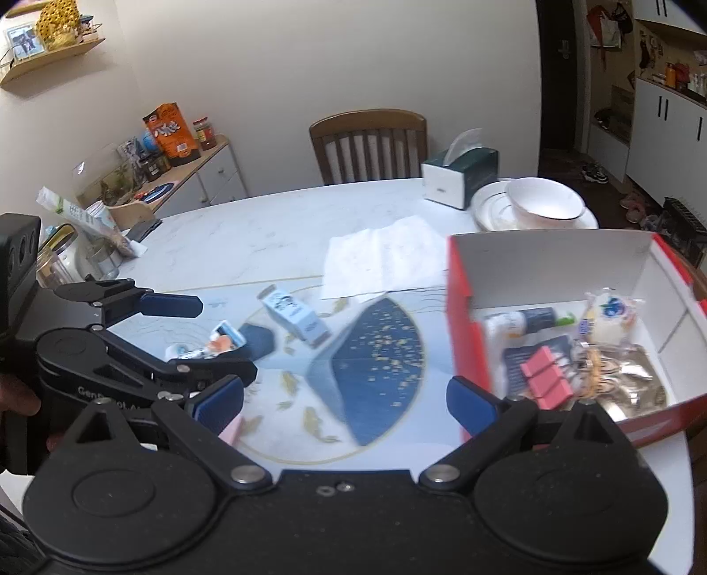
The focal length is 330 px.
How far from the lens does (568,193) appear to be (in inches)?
14.85

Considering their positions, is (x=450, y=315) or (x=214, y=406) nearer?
(x=214, y=406)

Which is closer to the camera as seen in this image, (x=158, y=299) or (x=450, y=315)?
(x=158, y=299)

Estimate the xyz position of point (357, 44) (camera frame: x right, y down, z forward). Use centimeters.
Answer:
(4.1, -92.6, 91.6)

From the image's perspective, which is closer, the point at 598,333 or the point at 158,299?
the point at 158,299

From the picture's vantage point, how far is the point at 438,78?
3.202ft

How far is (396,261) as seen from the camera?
463 millimetres

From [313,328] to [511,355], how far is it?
0.217m

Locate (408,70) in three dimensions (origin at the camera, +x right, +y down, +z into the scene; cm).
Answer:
(22.9, -84.6, 97.1)

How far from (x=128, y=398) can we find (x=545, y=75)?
10.487 feet

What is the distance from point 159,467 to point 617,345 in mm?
380

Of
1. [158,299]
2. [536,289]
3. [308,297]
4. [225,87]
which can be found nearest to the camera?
[158,299]

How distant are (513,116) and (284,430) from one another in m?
1.331

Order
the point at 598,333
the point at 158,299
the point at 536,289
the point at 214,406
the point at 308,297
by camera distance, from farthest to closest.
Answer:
1. the point at 308,297
2. the point at 536,289
3. the point at 598,333
4. the point at 158,299
5. the point at 214,406

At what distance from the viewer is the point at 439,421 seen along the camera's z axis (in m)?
0.290

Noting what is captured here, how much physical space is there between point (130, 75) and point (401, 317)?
152.1 cm

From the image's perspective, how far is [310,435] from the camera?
0.304 m

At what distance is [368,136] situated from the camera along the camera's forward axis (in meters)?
1.163

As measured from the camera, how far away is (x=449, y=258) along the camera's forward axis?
0.317 m

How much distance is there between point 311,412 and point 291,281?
0.218m

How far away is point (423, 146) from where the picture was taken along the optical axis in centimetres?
106.7

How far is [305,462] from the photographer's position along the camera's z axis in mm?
284

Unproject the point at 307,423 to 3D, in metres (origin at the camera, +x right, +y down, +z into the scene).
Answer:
(-0.039, 0.121, 0.315)
